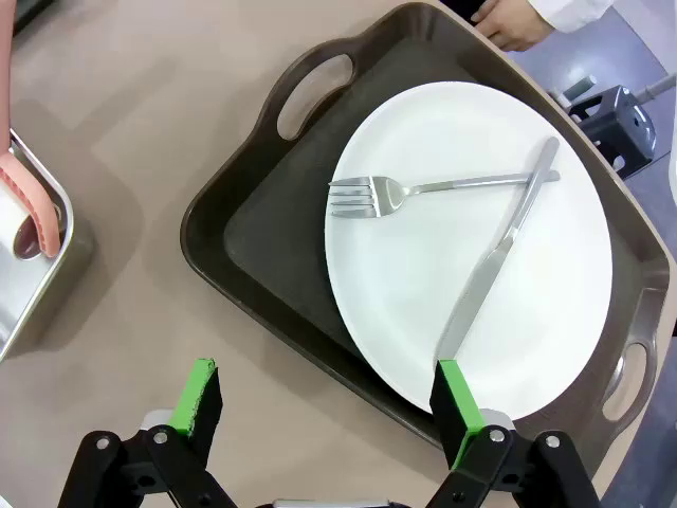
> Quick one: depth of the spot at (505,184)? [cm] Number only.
28.4
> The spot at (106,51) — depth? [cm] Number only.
23.3
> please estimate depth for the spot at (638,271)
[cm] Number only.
31.3
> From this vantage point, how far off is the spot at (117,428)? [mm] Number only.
209
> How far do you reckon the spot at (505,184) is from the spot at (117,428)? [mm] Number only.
336
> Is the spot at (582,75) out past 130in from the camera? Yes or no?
No.
